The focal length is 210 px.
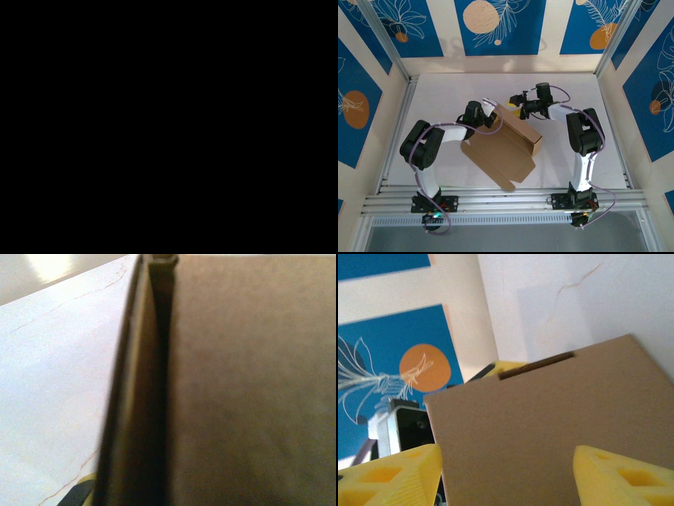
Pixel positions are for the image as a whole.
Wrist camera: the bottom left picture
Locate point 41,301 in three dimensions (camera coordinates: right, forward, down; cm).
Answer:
(-18.8, 30.4, -11.6)

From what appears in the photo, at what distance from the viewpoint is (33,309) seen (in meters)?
0.293

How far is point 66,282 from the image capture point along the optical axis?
33.3 centimetres

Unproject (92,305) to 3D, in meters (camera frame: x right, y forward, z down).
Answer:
(-0.109, 0.293, -0.106)

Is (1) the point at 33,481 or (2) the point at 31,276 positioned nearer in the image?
(1) the point at 33,481

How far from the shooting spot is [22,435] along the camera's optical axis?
0.184m

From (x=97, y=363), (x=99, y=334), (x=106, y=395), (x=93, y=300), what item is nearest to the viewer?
(x=106, y=395)

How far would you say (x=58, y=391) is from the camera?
0.210 m

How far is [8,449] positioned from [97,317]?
0.590 ft

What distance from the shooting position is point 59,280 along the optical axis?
0.343 m

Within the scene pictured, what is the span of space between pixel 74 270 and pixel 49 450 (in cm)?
31.1

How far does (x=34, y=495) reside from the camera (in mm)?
155

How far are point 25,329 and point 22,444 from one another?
6.44 inches

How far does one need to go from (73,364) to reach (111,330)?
6.4cm

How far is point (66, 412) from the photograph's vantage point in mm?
195

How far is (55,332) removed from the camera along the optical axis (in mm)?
263
